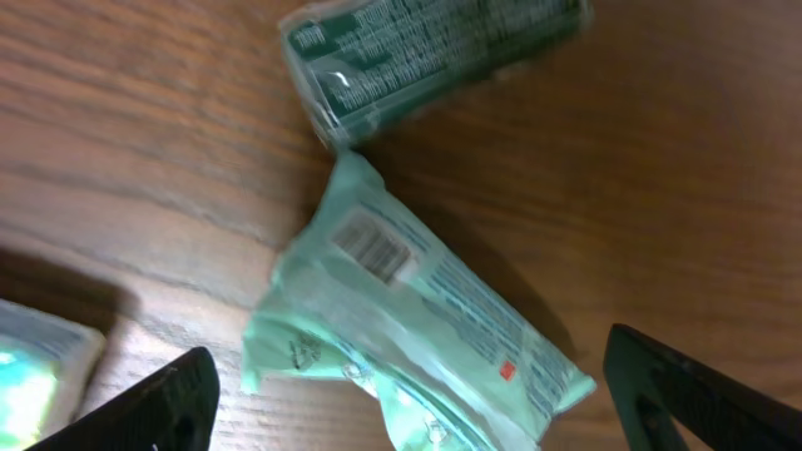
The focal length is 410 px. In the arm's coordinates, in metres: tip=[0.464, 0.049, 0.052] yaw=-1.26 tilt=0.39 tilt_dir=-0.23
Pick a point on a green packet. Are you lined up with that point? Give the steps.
Green packet: pixel (380, 315)
Where the gripper would land: (380, 335)
Gap right in the picture ≈ 0.001 m
Gap up in the picture ≈ 0.005 m
Picture right, in the arm's axes = (cos(yaw), sin(yaw)) = (cos(-1.26), sin(-1.26)) = (0.306, -0.952)
Picture up, in the arm's axes = (-sin(yaw), cos(yaw)) = (0.952, 0.306)
Move = gap right × picture right + gap up × picture up = 0.001 × (0.306, -0.952) + 0.005 × (0.952, 0.306) = (0.005, 0.001) m
Target = tip + move = (0.464, 0.049) + (0.005, 0.001) = (0.469, 0.050) m
Length of the move = √(0.005² + 0.001²) = 0.005 m
Lined up (within 0.02 m)? 0.005 < 0.02, so yes
